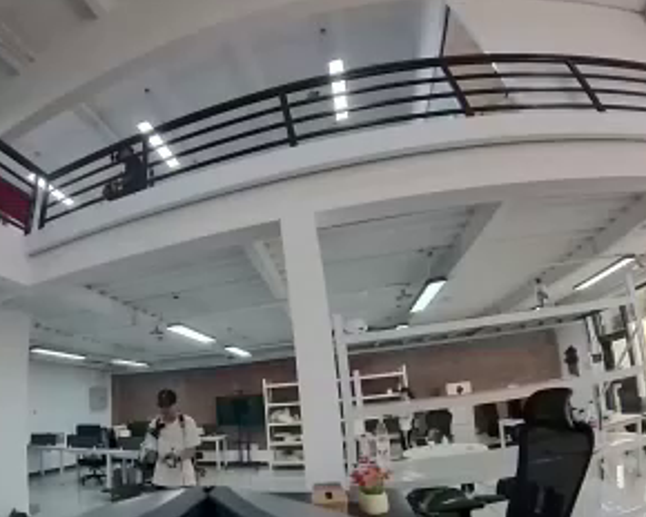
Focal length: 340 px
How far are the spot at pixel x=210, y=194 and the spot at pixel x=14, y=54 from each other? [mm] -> Around 4041 mm.
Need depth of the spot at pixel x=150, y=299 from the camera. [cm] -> I'd say 362.9 cm.
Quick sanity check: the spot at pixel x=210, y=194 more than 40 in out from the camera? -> yes
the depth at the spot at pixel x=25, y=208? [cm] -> It's roughly 256.8 cm from the lens.
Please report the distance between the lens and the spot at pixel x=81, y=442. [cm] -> About 370.3 cm.
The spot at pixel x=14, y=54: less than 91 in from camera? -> no
